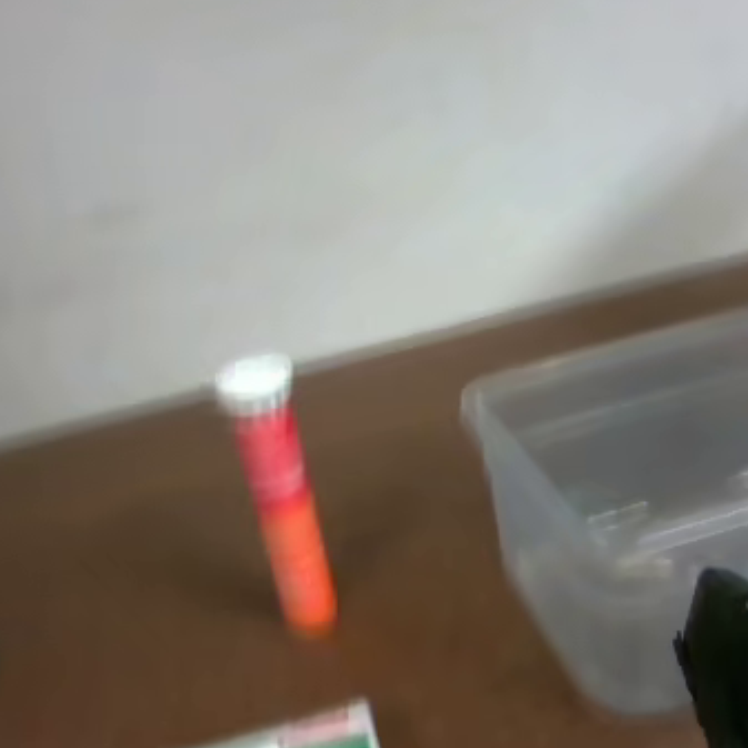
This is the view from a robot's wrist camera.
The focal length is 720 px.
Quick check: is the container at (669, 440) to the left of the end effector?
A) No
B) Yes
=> A
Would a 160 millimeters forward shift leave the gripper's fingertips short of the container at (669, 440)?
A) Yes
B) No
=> A
